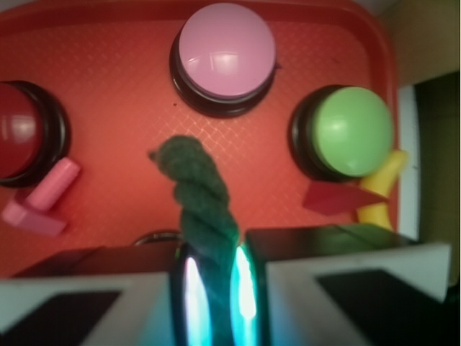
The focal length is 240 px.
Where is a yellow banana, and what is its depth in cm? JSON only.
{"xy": [379, 182], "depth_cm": 19.2}
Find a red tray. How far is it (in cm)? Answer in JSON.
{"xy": [96, 53], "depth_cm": 19.0}
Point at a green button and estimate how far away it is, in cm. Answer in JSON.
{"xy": [353, 129], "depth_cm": 17.7}
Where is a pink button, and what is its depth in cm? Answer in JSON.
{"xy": [226, 41], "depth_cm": 16.7}
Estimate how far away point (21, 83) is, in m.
0.17
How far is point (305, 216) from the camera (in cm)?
21.6
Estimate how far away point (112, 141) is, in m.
0.19
